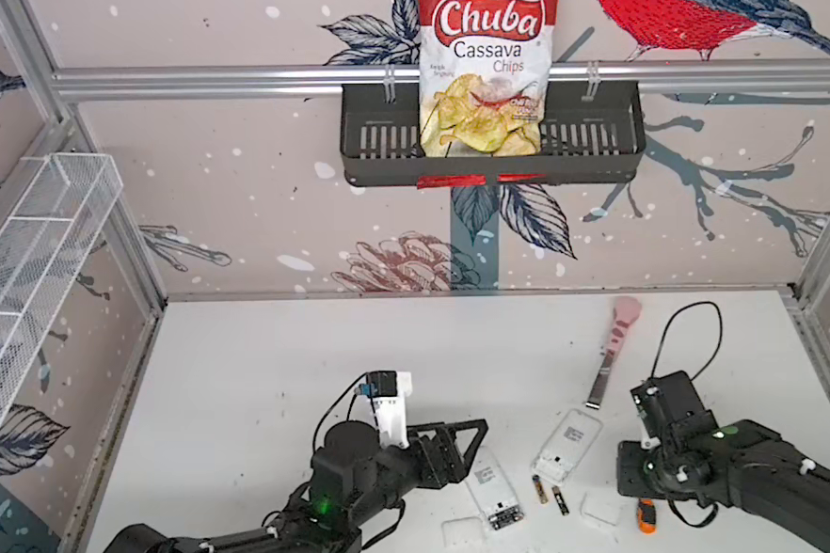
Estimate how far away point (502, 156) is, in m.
0.895
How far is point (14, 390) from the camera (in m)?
0.716
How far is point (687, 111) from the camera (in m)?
1.025
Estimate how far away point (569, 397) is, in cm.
107.9
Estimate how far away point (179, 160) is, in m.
1.081
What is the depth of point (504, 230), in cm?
118.6
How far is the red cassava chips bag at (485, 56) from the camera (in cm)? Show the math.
Edges: (418, 56), (552, 56)
True size ≈ 17.1 cm
Size in the image = 552 - 418 = 134 px
Focal length ≈ 680 px
Distance from the camera = focal length × true size / size in the image = 680 × 17.1 / 134 = 86.8 cm
